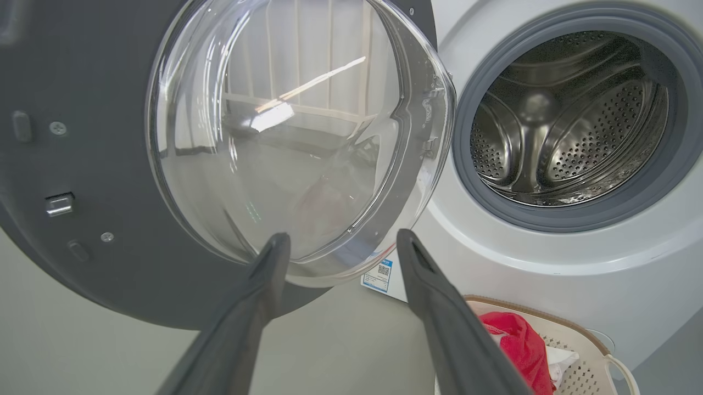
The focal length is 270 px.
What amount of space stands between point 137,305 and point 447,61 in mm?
463

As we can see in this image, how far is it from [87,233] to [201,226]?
6.5 centimetres

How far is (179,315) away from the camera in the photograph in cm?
21.8

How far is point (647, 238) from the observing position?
385 millimetres

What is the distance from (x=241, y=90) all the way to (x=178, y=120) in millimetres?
44

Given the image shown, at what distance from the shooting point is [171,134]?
16.9cm

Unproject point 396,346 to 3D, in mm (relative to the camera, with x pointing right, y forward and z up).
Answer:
(95, 542, -323)

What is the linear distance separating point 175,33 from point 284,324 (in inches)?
22.19

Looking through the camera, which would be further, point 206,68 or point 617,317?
point 617,317

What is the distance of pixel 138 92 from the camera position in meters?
0.153

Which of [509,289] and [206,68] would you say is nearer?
[206,68]

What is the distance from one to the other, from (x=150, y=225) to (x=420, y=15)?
1.080 ft

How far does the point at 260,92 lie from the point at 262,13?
0.167ft

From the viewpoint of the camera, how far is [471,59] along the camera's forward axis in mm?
388

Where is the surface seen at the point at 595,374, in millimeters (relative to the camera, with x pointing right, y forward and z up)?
(411, 421, -313)

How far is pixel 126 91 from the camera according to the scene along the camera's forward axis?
0.488ft

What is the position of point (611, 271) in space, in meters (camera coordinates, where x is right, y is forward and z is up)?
(0.418, 0.411, -0.132)

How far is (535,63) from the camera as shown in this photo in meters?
0.578

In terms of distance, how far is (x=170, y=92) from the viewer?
0.162 metres

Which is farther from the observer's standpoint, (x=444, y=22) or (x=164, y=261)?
(x=444, y=22)

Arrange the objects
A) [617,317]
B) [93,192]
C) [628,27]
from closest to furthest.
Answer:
1. [93,192]
2. [628,27]
3. [617,317]

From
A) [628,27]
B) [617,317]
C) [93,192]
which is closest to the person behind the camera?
[93,192]

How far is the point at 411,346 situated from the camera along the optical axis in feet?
1.793
